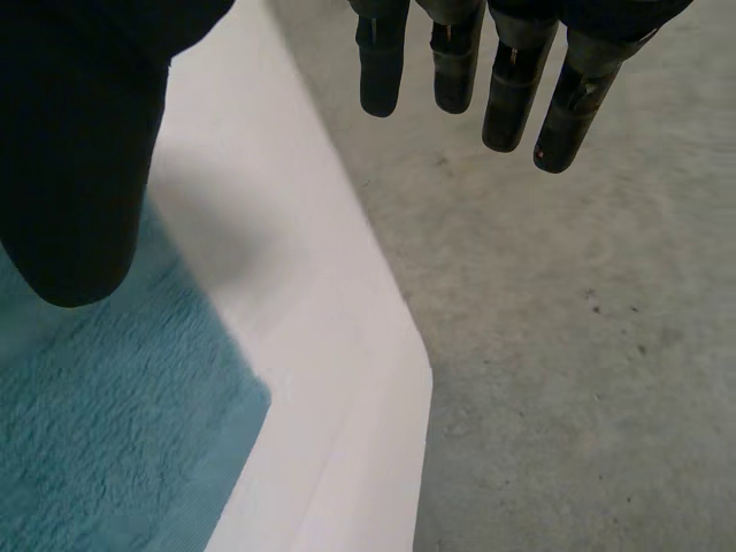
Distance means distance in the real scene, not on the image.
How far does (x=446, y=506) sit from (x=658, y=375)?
0.347 metres

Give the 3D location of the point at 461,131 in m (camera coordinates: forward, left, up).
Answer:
(0.498, -0.108, 0.155)

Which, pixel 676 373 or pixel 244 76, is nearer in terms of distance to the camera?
pixel 244 76

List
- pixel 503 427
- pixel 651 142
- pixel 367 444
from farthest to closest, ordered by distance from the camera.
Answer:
pixel 503 427
pixel 651 142
pixel 367 444

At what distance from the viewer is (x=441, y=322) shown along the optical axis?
576 mm

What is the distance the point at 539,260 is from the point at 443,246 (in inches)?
4.42

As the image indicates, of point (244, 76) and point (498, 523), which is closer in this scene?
point (244, 76)

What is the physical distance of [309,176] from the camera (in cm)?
42.9

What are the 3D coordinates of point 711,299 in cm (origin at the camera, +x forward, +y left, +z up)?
(50.0, -38.7, -3.0)

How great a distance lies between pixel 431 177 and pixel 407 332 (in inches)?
7.28

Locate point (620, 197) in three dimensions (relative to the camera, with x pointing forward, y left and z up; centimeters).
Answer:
(48.6, -27.7, 8.1)

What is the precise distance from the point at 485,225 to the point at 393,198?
0.367ft

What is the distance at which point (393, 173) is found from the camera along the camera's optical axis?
52.8cm

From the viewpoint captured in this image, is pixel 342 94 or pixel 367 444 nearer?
pixel 367 444

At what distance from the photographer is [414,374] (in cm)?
50.9

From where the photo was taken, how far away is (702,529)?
23.32 inches

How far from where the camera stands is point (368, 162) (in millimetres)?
530

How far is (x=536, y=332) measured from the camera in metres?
0.555

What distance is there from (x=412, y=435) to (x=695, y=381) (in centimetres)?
36.3

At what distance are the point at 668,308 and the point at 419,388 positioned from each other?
0.982 ft

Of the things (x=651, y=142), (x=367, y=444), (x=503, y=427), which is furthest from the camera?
(x=503, y=427)

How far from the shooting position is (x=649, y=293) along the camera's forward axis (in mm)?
512

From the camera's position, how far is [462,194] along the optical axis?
1.706 ft
